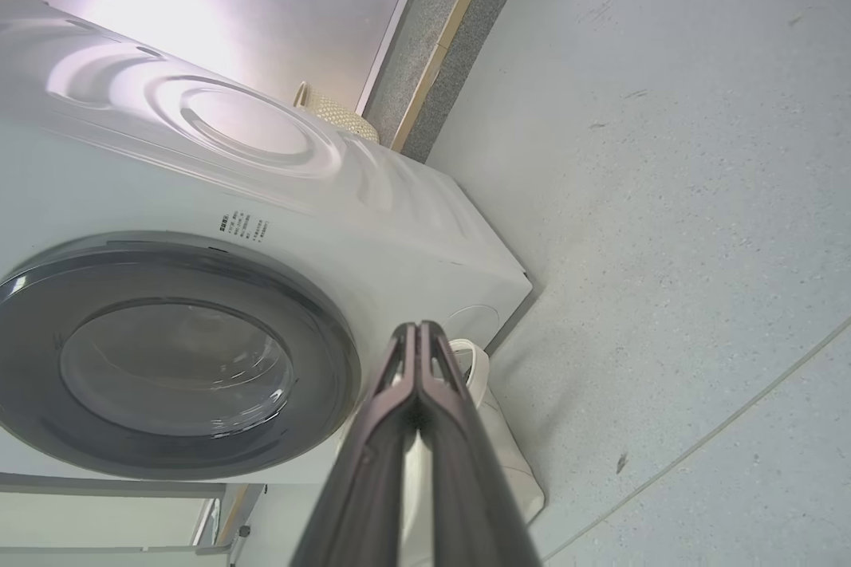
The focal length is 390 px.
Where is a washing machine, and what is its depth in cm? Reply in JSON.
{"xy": [182, 249], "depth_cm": 41.5}
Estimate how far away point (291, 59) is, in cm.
123.1
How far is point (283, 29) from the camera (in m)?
1.181
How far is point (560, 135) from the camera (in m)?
0.722
